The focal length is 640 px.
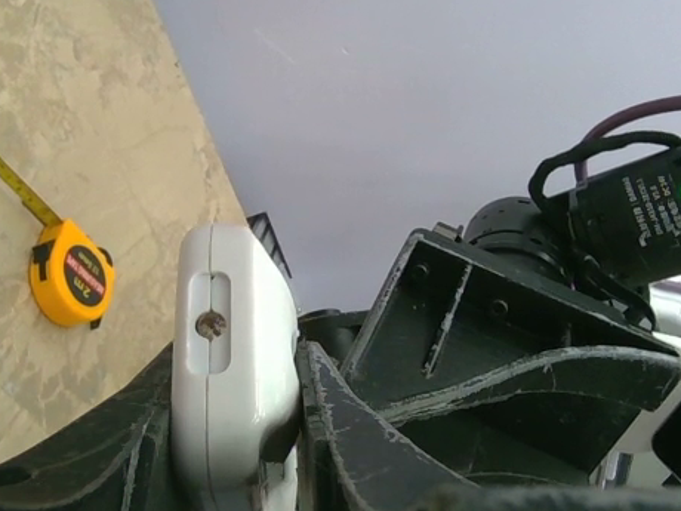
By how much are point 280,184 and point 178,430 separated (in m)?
0.714

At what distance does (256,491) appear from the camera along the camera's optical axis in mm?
102

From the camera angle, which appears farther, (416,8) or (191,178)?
(416,8)

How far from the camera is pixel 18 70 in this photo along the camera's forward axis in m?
0.407

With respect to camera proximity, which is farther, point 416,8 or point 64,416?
point 416,8

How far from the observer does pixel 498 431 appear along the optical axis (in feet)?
0.828

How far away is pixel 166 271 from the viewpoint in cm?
53.7

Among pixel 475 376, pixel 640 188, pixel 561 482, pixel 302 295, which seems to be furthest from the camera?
pixel 302 295

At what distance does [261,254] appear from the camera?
0.116 metres

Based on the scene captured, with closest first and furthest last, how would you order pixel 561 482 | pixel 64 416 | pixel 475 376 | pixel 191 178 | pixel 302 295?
1. pixel 475 376
2. pixel 561 482
3. pixel 64 416
4. pixel 191 178
5. pixel 302 295

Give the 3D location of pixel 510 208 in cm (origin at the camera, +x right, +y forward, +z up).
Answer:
(8.4, 32.8, 2.4)

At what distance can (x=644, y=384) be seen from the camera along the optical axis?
0.222 metres

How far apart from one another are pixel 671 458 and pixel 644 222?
9.7 centimetres

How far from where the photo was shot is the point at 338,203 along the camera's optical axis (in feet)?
2.649

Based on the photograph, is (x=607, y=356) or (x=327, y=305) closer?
(x=607, y=356)

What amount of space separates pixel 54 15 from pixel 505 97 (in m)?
0.486

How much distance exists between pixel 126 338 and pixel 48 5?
0.258 m

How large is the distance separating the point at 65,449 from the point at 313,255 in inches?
30.08

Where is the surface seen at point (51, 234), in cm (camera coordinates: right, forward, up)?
(-17.9, 37.8, 1.3)

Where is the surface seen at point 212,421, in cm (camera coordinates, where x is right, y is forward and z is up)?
(-2.0, 9.7, -2.6)

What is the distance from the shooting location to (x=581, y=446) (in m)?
0.251

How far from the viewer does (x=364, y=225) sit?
32.21 inches

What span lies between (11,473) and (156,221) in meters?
0.490
